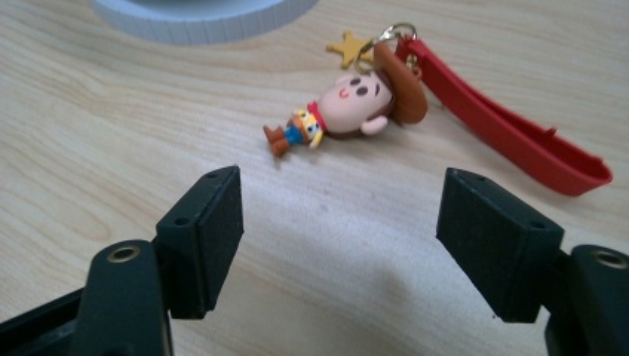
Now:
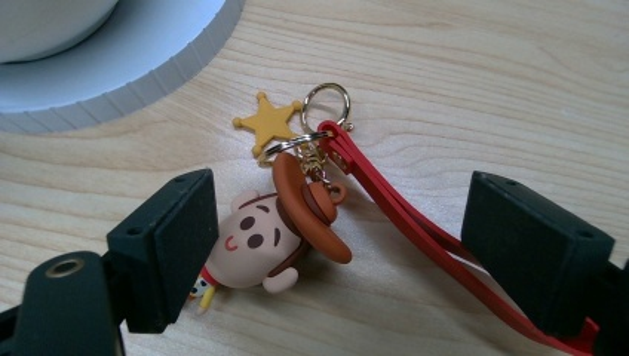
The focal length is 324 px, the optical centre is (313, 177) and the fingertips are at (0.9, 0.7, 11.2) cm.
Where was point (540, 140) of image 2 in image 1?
[556, 75]
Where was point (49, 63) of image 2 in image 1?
out of view
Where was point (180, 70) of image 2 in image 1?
[288, 11]
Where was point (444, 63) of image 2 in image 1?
[481, 25]
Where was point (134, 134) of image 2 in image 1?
[252, 50]
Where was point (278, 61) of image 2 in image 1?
[357, 16]
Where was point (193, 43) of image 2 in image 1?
out of view
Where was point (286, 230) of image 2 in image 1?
[383, 87]
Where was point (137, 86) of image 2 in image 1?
[260, 15]
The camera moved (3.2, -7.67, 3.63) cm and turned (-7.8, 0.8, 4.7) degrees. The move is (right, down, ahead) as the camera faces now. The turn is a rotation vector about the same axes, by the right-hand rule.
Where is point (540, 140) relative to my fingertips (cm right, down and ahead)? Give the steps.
In image 1: (556, 75)
Lens distortion: small
Without the rotation = (556, 75) rotated by (7.8, -0.8, -4.7) degrees = (552, 5)
Disparity in y = 5 - 140 = -135 px
Pixels from centre = 5 - 177 = -172 px
Depth = (focal length * move down - pixels from centre * move ahead) / disparity = (324 * (-7.67) - (-172) * 3.63) / (-135) = (-2485.08 - (-624.36)) / (-135) = -1860.72 / (-135) = 13.8 cm
Right of the camera = (x - centre x) * depth / focal length = (540 - 313) * 13.8 / 324 = 9.7 cm
Down from the camera = (y - centre y) * depth / focal length = (140 - 177) * 13.8 / 324 = -1.6 cm
From the fingertips = (right, down, depth) - fingertips = (9.7, -1.6, 13.8) - (0.9, 0.7, 11.2) = (8.8, -2.3, 2.6) cm
Between the fingers? no
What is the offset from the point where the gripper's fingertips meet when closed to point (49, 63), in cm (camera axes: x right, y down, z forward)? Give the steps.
In image 1: out of view, so can't triangulate
Depth by eye ~ 13.4 cm
Right of the camera ~ -11.1 cm
Down from the camera ~ -4.8 cm
From the fingertips = (right, down, depth) - fingertips = (-11.1, -4.8, 13.4) - (0.9, 0.7, 11.2) = (-12.0, -5.5, 2.2) cm
Between the fingers? no
